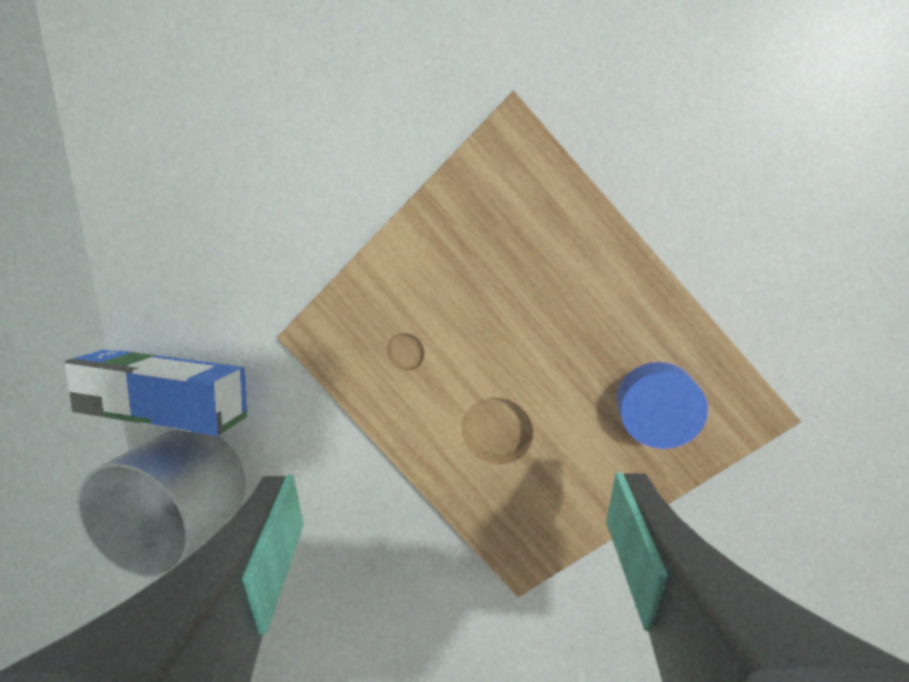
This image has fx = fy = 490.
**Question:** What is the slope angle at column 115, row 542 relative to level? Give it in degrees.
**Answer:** 90°

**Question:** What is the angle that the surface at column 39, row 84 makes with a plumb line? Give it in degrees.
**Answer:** 90°

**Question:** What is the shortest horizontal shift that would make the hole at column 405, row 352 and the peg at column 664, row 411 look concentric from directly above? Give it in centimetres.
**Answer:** 7.5 cm

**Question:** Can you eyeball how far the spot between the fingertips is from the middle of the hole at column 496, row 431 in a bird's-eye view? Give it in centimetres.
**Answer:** 0.6 cm

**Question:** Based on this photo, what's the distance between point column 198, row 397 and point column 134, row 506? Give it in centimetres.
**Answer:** 6.0 cm

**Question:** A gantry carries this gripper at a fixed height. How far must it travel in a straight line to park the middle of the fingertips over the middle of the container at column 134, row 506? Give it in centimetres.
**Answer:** 11.5 cm

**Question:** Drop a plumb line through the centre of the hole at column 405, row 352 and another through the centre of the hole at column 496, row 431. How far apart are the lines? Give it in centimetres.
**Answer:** 3.7 cm

